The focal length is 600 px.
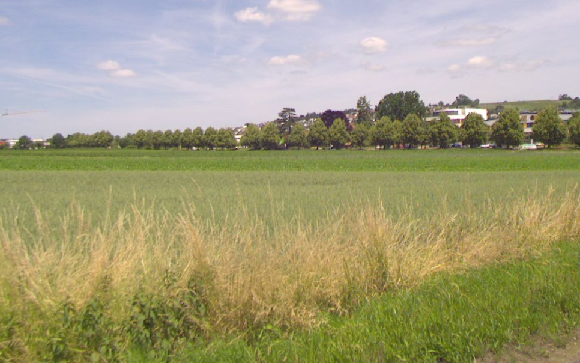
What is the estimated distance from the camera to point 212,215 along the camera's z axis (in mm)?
11335

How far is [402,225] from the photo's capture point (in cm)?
911

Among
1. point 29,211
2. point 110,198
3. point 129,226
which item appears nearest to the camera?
point 129,226

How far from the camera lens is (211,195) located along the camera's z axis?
17.1m

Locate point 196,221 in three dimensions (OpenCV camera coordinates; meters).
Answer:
(-1.61, 0.65, 10.31)

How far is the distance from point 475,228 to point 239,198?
23.8 feet

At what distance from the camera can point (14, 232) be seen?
9133 mm

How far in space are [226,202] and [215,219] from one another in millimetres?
3355

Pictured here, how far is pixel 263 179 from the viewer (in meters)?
22.6

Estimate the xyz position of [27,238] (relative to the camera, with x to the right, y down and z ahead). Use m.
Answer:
(-3.68, 0.77, 8.42)

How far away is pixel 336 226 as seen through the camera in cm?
950

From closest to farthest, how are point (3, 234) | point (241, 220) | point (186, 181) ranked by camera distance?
point (3, 234) → point (241, 220) → point (186, 181)

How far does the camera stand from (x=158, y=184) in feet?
64.2

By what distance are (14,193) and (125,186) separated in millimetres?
3309

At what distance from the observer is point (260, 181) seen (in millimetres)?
22118

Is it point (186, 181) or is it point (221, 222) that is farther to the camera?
point (186, 181)

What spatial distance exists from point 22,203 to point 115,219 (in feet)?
15.8

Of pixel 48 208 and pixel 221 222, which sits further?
pixel 48 208

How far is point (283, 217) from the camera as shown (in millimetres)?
11193

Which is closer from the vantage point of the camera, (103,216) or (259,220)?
(259,220)

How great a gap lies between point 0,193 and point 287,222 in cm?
1021

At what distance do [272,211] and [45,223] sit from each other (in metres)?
4.22

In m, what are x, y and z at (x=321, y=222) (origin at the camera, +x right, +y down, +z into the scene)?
(0.53, 0.66, 10.35)
